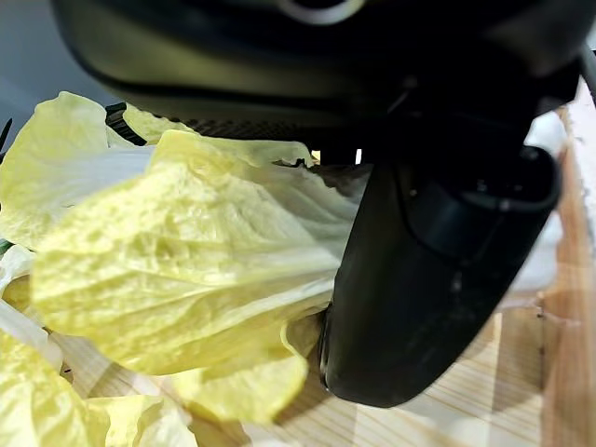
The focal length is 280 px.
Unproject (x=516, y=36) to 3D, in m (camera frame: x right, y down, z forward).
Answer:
(0.032, -0.031, 0.044)

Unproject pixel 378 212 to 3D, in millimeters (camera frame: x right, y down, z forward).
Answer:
(15, -5, 65)

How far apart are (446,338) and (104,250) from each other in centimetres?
11.5

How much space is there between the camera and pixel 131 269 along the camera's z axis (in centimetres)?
10.2

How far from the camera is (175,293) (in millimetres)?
99

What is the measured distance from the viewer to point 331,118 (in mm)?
62

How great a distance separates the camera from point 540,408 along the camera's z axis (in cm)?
12.3

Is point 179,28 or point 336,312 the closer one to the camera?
point 179,28

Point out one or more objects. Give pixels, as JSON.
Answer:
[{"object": "yellow cabbage leaf", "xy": [177, 269]}]

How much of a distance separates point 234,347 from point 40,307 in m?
0.071

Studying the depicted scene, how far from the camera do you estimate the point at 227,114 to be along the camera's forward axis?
0.062 metres

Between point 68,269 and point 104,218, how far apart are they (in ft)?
0.072

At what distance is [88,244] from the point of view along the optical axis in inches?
4.10

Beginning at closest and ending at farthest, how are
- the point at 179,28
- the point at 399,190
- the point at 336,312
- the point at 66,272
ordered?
the point at 179,28 → the point at 399,190 → the point at 336,312 → the point at 66,272

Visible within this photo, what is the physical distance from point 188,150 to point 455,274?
93 millimetres

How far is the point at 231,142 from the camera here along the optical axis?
0.340 ft

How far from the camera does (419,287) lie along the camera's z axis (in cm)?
6.4

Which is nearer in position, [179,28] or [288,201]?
[179,28]
